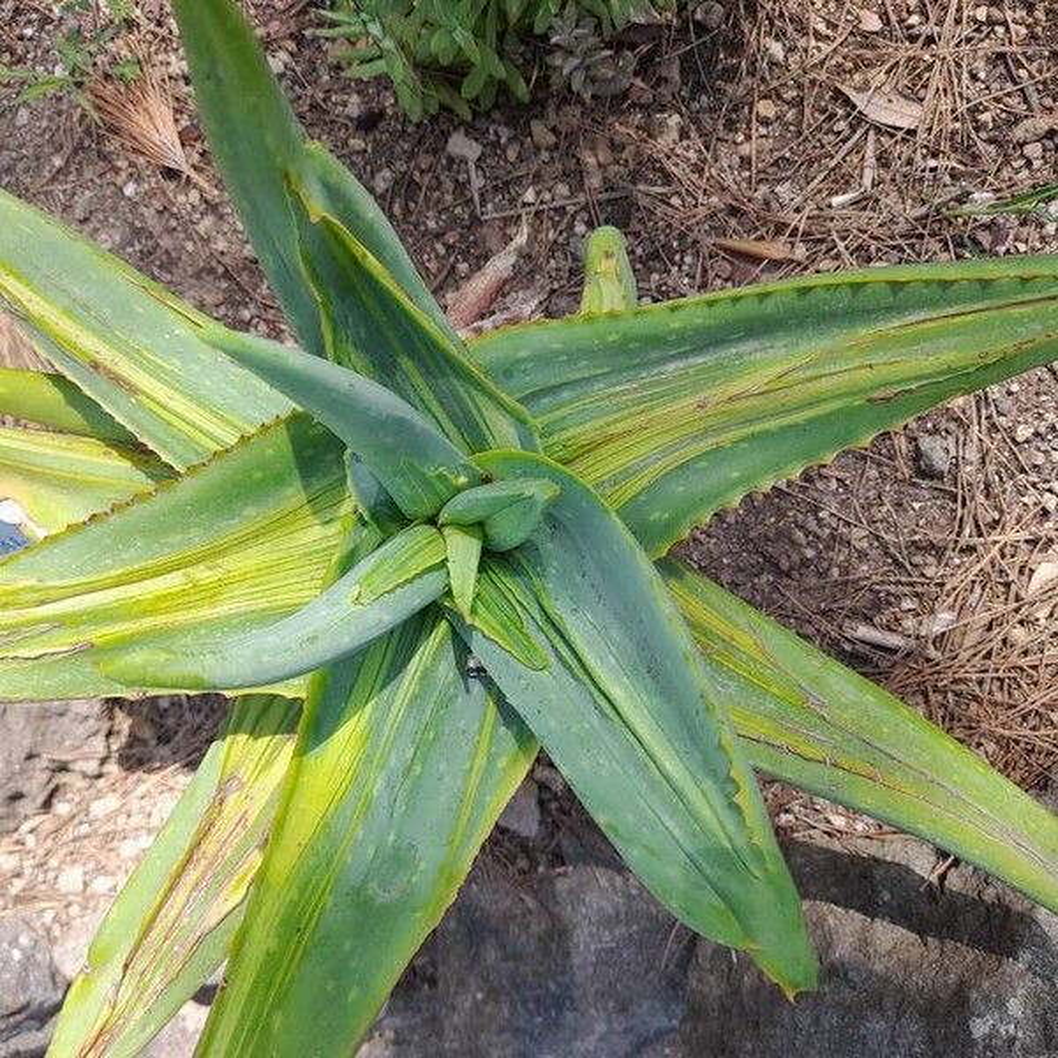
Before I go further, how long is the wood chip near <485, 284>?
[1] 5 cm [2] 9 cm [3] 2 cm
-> [2]
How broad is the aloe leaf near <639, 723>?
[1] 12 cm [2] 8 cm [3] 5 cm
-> [2]
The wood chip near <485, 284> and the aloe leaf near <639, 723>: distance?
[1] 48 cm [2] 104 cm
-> [1]
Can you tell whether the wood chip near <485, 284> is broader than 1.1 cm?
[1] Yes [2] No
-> [1]
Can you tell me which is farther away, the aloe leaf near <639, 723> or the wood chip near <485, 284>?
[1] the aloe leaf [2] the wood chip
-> [2]
